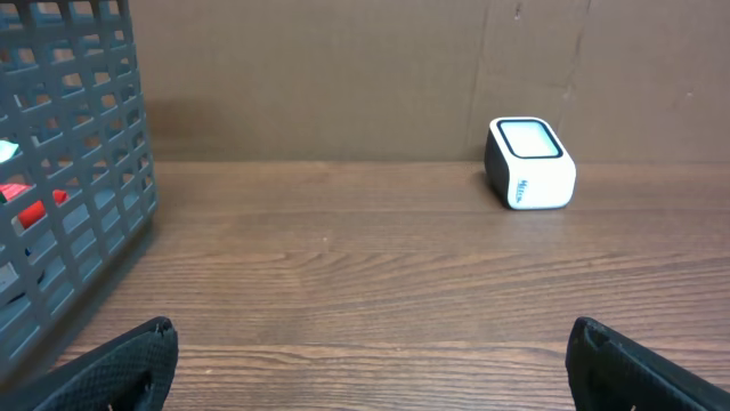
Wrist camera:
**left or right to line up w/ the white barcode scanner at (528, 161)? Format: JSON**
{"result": "right"}

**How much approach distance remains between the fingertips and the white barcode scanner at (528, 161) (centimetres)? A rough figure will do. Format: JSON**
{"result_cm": 36}

